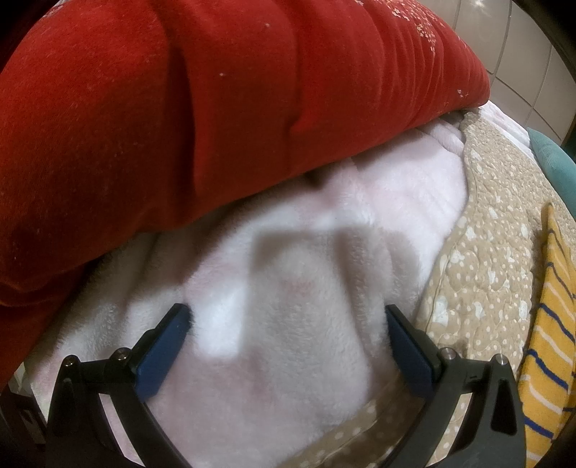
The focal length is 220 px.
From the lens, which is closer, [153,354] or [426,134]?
[153,354]

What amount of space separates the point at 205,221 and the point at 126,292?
60 millimetres

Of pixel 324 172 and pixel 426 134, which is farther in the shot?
pixel 426 134

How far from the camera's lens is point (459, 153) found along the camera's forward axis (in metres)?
0.18

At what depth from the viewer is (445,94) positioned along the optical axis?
0.441 ft

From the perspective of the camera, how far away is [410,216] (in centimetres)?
12.9

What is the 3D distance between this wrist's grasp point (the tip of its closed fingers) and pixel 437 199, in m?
0.14

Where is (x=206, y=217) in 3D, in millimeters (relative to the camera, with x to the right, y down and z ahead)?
(-44, -14, 119)

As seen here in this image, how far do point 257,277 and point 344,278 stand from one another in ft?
0.14

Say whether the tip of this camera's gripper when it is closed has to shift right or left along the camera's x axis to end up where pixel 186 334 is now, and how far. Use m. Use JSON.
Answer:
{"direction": "left", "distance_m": 0.046}

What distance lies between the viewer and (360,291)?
0.10 meters

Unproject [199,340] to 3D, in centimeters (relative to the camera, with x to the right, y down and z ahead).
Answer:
(-3.9, 4.5, 9.0)

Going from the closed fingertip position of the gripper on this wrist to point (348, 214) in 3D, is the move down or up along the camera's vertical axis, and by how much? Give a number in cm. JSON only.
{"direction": "up", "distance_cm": 5.0}

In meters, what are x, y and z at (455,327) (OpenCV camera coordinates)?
(0.091, 0.046, 0.087)

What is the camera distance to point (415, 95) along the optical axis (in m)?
0.11

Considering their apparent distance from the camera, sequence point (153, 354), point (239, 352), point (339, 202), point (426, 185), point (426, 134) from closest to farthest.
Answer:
point (153, 354)
point (239, 352)
point (339, 202)
point (426, 185)
point (426, 134)

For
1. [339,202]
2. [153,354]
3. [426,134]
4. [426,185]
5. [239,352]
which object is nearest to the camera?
[153,354]

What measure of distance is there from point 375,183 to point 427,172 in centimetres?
7.0

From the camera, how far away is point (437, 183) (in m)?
0.15

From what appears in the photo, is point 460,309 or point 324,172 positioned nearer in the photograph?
point 460,309

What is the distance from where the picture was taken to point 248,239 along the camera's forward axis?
0.379 ft

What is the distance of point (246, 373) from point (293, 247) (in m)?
0.07

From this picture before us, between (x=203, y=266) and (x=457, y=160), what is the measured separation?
25.7cm

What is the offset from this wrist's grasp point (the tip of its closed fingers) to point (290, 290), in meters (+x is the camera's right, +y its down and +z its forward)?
(0.003, -0.012, -0.028)

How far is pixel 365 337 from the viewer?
0.09 metres

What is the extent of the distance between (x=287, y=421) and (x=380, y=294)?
0.243 ft

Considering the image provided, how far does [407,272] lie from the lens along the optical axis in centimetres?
10.7
